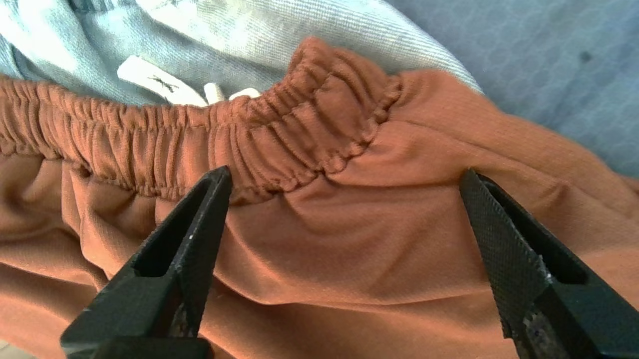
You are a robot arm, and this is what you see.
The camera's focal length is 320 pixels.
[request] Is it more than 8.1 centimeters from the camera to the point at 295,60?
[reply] yes
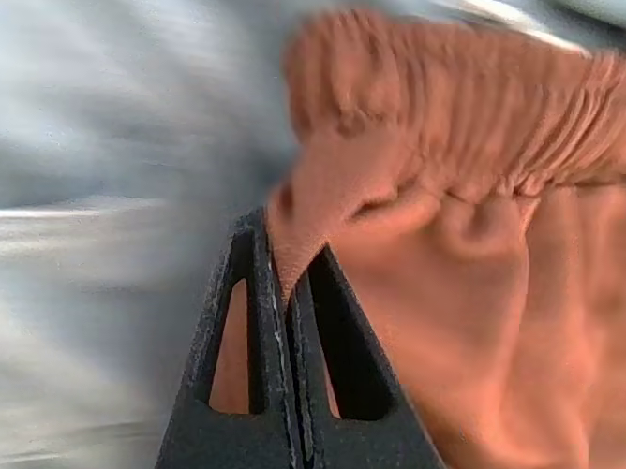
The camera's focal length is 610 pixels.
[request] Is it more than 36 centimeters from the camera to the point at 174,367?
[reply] no
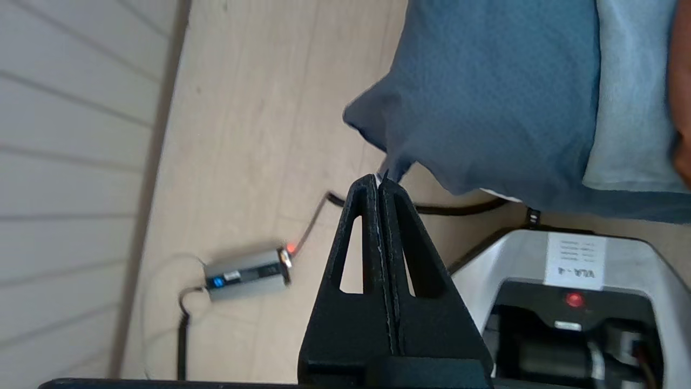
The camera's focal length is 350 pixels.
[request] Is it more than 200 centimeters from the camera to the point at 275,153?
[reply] no
